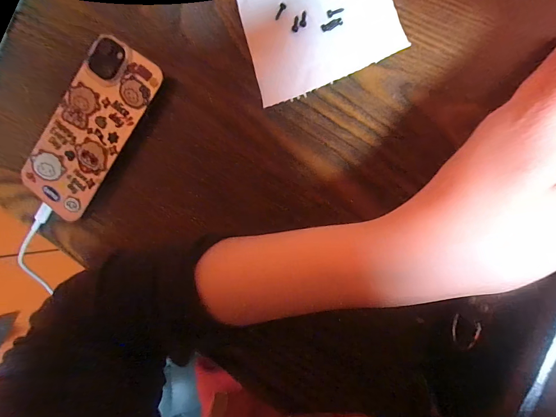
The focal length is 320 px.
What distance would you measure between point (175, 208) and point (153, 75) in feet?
0.36

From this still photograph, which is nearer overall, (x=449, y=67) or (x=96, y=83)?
(x=449, y=67)

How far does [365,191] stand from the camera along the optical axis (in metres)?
0.22

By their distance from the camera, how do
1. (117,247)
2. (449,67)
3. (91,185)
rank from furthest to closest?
(117,247), (91,185), (449,67)

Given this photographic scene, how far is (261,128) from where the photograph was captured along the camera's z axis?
0.23 m

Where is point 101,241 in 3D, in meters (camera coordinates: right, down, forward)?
(-0.140, 0.026, 0.256)

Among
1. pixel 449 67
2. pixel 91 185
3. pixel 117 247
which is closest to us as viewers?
pixel 449 67

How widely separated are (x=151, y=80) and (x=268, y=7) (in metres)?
0.10

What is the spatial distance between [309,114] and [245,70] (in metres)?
0.06

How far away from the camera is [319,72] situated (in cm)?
22.2

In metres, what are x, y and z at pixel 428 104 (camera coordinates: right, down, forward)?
(0.100, -0.069, 0.214)

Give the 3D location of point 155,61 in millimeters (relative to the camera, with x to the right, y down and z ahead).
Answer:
(-91, -109, 240)

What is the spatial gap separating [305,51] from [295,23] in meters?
0.02

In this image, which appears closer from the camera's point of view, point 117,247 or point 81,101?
point 81,101

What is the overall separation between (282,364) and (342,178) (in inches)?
5.28

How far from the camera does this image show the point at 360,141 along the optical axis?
22.2cm

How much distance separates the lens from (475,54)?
208 millimetres

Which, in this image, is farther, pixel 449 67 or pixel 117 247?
pixel 117 247

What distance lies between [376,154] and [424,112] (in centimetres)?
4.2

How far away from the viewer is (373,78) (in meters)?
0.22

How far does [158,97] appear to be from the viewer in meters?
0.24

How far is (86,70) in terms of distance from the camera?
9.38 inches

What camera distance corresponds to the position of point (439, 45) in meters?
0.21
